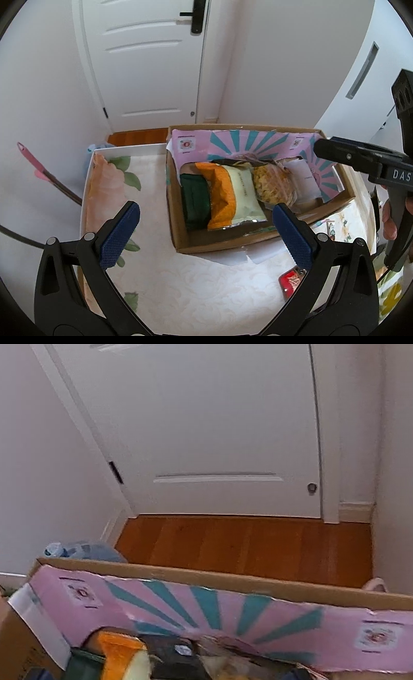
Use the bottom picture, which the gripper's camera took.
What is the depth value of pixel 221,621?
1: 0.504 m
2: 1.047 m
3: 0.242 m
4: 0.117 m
3: 0.242 m
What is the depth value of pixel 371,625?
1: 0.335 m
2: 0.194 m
2: 0.194 m
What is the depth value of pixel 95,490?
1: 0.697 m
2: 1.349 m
2: 1.349 m
